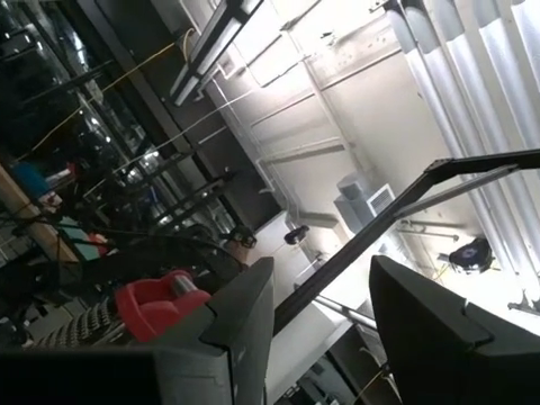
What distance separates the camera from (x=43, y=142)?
4050 millimetres

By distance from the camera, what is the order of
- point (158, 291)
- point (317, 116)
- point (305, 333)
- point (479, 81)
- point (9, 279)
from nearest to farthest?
1. point (158, 291)
2. point (9, 279)
3. point (479, 81)
4. point (317, 116)
5. point (305, 333)

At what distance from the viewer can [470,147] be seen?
1.91m

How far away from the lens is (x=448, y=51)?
1.65m

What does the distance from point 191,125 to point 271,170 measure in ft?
3.75

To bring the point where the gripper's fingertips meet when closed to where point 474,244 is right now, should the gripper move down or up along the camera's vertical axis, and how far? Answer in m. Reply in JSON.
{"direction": "down", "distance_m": 0.295}

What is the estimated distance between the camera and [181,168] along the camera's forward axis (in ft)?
14.91

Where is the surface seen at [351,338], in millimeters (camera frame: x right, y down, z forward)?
(1069, 1772, 4674)

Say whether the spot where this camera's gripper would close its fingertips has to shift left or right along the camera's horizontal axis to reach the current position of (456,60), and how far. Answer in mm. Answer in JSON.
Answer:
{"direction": "right", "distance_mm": 852}

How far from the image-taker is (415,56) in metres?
1.87

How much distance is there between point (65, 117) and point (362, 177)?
10.793ft

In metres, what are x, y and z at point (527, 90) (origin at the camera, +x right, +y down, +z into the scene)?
(1.121, -0.489, 1.508)

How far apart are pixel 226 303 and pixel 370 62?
8.956 ft

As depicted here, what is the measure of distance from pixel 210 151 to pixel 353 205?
7.338 ft

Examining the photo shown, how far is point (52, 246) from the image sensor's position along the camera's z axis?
70.84 inches

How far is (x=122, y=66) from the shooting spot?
4.39 m

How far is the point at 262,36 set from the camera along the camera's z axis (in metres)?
3.25

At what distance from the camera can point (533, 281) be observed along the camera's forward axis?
2.17m

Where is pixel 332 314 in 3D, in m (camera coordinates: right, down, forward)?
(0.780, 1.389, 4.466)

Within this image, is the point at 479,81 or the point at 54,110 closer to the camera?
the point at 479,81

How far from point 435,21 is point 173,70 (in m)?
3.63

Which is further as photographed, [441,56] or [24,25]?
[24,25]

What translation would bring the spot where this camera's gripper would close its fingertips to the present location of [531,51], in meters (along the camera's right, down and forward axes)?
(1.024, -0.623, 1.266)

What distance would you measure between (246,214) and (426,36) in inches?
131.73

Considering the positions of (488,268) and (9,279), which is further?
(488,268)

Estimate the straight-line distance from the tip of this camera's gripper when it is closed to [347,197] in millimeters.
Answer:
3138

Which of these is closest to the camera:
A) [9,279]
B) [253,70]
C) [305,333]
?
[9,279]
